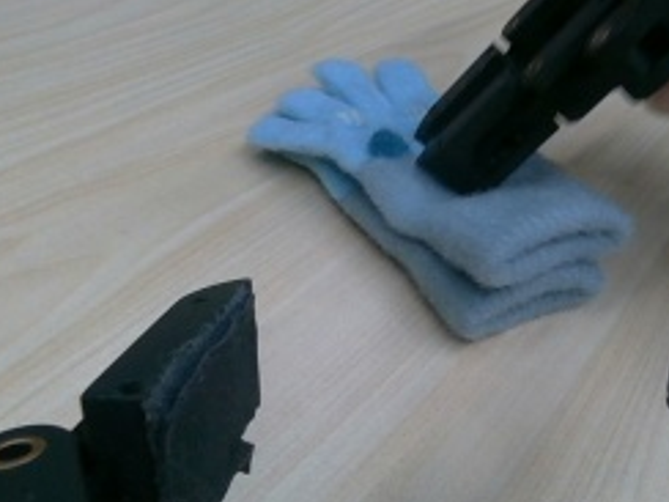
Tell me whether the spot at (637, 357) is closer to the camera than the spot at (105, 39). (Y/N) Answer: Y
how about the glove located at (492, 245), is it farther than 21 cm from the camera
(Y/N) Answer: N
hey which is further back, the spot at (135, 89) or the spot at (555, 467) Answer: spot at (135, 89)
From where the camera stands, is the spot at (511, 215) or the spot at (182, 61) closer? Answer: spot at (511, 215)
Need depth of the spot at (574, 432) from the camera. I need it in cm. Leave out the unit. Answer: 14.9
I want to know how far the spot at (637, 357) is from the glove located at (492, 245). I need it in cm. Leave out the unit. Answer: 6.2
